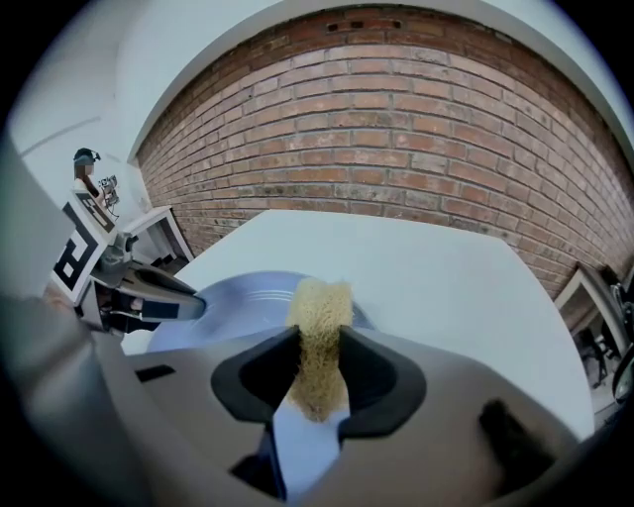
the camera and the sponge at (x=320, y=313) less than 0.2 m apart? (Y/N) Y
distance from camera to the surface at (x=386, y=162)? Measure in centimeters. The camera is 40.8 cm from the surface at (x=386, y=162).
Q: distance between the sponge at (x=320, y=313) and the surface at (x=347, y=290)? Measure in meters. About 0.029 m.
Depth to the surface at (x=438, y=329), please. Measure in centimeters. Depth: 14.6 cm.
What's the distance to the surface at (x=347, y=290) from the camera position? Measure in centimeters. Around 12.0 cm.
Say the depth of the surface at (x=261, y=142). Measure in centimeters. Roughly 49.8 cm.
